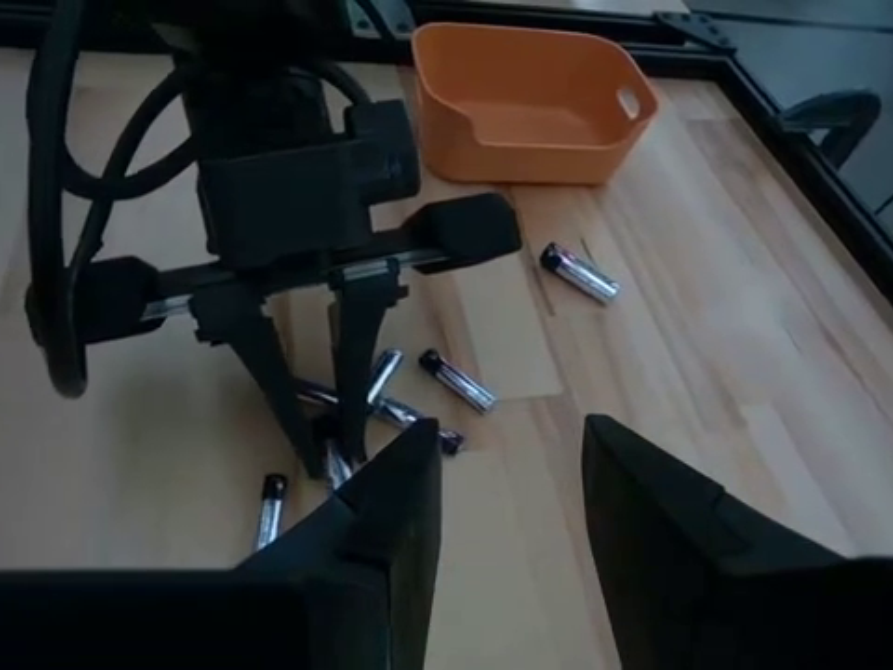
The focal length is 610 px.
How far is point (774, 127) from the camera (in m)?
0.484
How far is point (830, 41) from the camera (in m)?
2.712
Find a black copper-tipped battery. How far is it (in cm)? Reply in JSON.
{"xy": [560, 261], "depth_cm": 35.9}
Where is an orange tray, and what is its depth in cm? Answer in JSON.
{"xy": [536, 95], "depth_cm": 45.9}
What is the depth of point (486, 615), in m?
0.244
